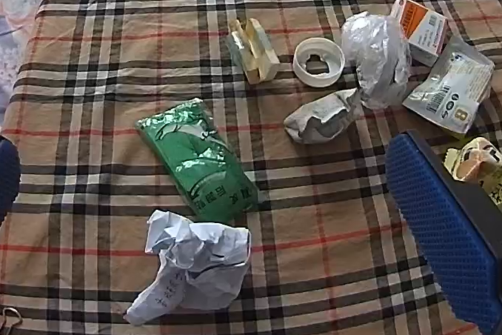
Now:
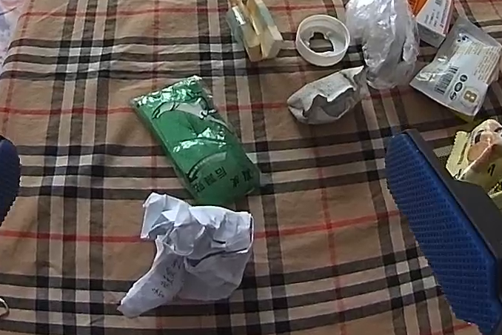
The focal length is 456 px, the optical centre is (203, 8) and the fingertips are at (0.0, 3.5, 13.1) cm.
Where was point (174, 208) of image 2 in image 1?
[175, 224]
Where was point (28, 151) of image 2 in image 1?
[38, 170]
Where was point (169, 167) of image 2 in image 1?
[171, 185]
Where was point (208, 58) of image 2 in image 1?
[209, 81]
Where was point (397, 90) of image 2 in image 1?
[391, 110]
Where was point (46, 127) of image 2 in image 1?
[55, 148]
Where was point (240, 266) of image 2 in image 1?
[238, 278]
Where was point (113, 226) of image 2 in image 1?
[120, 241]
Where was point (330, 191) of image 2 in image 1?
[325, 207]
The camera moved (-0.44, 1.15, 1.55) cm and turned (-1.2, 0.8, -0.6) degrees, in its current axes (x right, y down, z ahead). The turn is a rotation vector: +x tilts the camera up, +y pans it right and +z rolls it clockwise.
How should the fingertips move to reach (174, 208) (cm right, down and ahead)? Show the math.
In image 1: (175, 224)
Lens distortion: too large to triangulate
Depth by eye ≈ 21.4 cm
Right of the camera ≈ -1.5 cm
Down from the camera ≈ 10.1 cm
Offset = (right, down, depth) - fingertips = (-1.5, 10.1, 21.4) - (0.0, 3.5, 13.1) = (-1.5, 6.6, 8.3) cm
Between the fingers? no
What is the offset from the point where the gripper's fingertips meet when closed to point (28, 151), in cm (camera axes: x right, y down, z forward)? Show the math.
In image 1: (38, 170)
Lens distortion: too large to triangulate
Depth by eye ≈ 26.9 cm
Right of the camera ≈ -11.3 cm
Down from the camera ≈ 9.2 cm
Offset = (right, down, depth) - fingertips = (-11.3, 9.2, 26.9) - (0.0, 3.5, 13.1) = (-11.3, 5.7, 13.8) cm
Between the fingers? no
